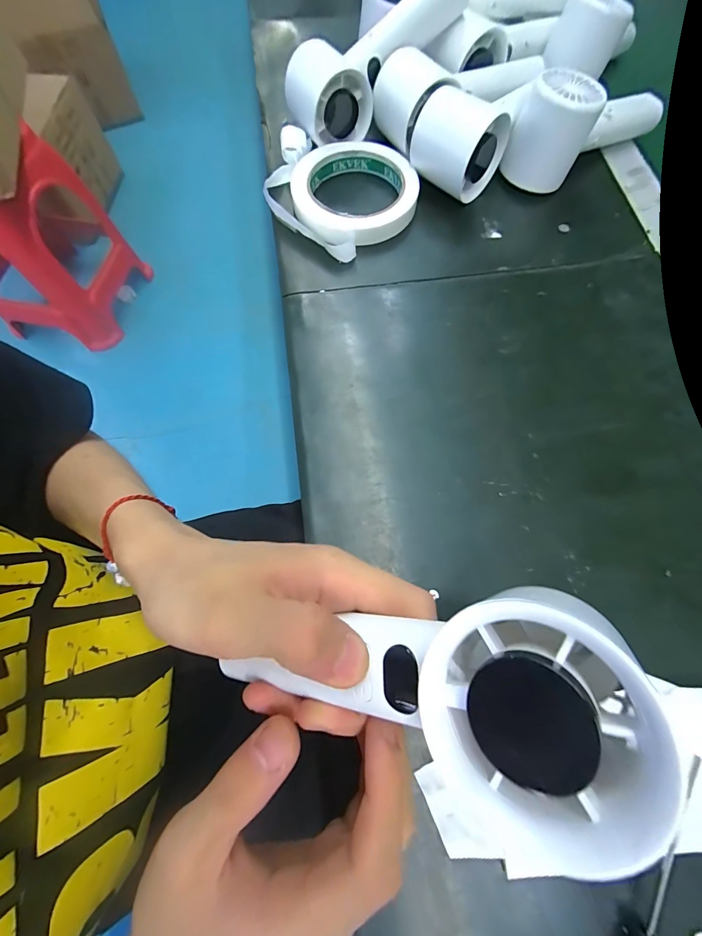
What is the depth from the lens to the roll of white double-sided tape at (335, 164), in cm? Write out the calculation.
Edges: (271, 174), (412, 219)
Physical span across the view: about 12.7 cm
Apparent span = sqrt((412 - 271)^2 + (219 - 174)^2) = 148 px
Focal length: about 350 px
Depth = focal length * physical span / apparent span = 350 * 12.7 / 148 = 30.0 cm
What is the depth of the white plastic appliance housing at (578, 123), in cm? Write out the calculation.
Edges: (512, 186), (656, 95)
Physical span across the view: about 14.3 cm
Apparent span = sqrt((656 - 512)^2 + (186 - 95)^2) = 170 px
Depth = focal length * physical span / apparent span = 350 * 14.3 / 170 = 29.4 cm
